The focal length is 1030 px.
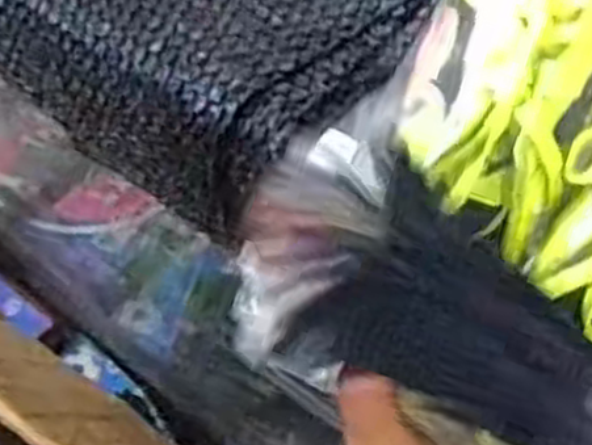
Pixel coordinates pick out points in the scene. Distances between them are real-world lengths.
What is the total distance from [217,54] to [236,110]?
0.050 m

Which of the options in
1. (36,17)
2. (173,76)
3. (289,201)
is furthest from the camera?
(36,17)

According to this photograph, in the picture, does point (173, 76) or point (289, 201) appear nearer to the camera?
point (289, 201)

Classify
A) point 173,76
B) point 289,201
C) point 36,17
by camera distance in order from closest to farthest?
1. point 289,201
2. point 173,76
3. point 36,17

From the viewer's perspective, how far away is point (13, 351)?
94.8cm

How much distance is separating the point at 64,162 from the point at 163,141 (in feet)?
2.545

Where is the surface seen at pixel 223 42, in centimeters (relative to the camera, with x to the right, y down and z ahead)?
(-4.7, -11.8, 68.2)

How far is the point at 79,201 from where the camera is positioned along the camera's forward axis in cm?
142.1

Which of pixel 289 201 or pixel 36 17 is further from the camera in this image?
pixel 36 17

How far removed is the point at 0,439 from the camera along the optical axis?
794 mm

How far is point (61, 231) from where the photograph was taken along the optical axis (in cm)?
142.8

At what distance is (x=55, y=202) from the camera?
143.0cm

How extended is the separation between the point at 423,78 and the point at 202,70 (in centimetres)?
26.9

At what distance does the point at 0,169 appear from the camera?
4.762 feet

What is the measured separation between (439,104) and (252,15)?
0.314 metres

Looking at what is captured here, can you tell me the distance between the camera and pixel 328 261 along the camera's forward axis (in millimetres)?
362

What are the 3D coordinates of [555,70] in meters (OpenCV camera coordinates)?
(0.099, -0.058, 0.387)

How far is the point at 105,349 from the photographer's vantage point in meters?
1.377

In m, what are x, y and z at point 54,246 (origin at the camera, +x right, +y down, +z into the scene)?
(-0.322, 0.032, 1.421)

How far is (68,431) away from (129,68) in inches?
12.43

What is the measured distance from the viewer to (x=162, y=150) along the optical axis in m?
0.695

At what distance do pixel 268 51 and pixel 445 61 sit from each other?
26.6 centimetres
